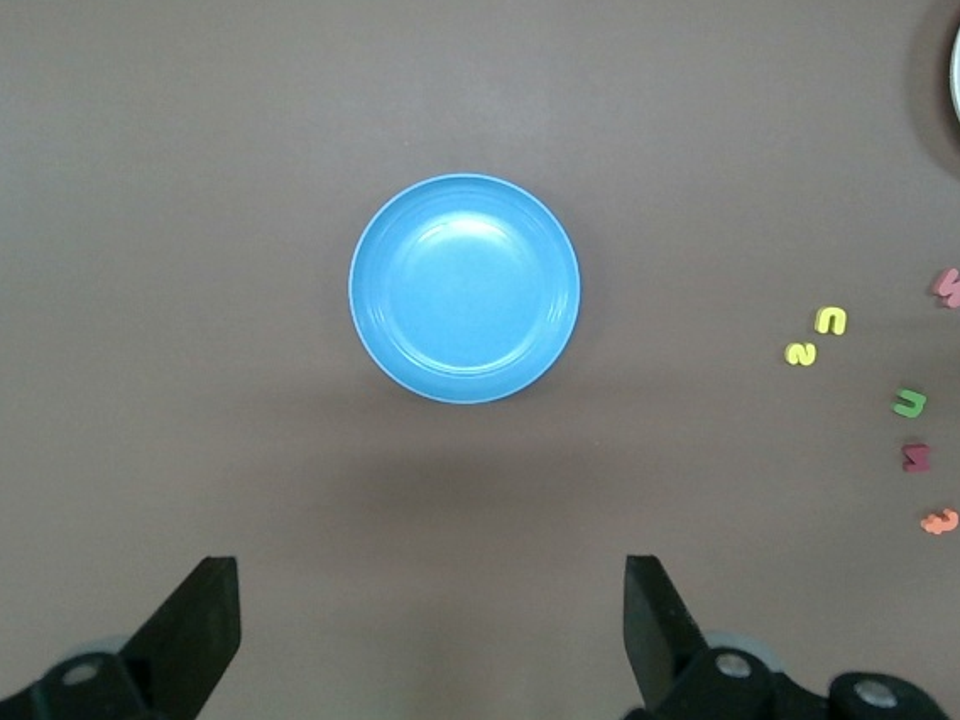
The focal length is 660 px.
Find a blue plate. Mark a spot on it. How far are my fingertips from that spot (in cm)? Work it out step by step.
Where the fingertips would meet: at (433, 571), depth ≈ 16.4 cm
Blue plate: at (463, 269), depth ≈ 57.6 cm
Ahead = object depth - fingertip depth = 57.6 - 16.4 = 41.2 cm
Right of the fingertips ≈ 0.1 cm
Down from the fingertips ≈ -10.9 cm
Straight-line distance = √(ahead² + right² + down²) = √(41.2² + 0.1² + (-10.9)²) = 42.6 cm
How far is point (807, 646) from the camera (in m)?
0.630
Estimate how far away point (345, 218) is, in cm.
57.7
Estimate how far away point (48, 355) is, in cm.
59.5
